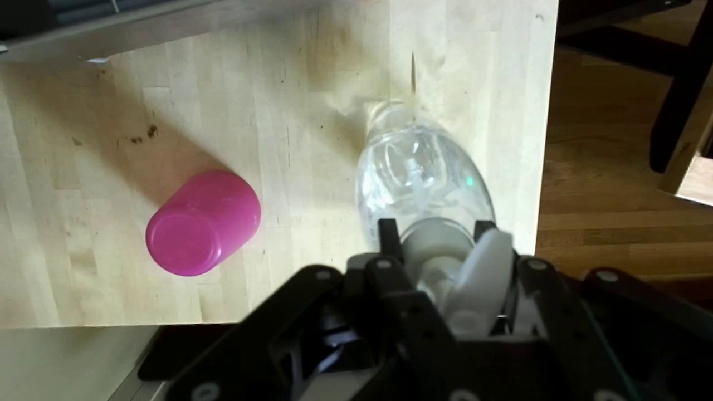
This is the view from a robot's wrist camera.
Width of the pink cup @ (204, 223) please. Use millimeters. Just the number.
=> 65
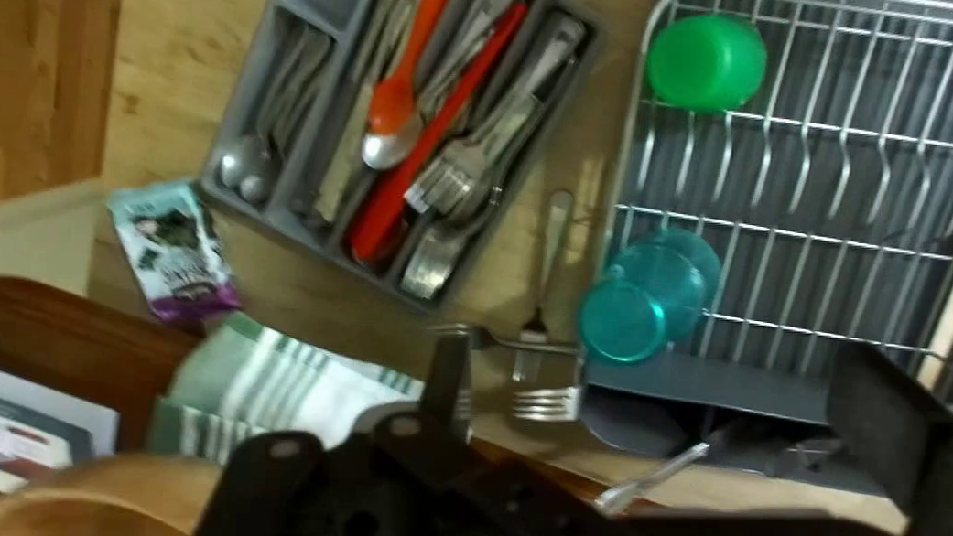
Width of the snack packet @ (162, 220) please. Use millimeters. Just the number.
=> 89
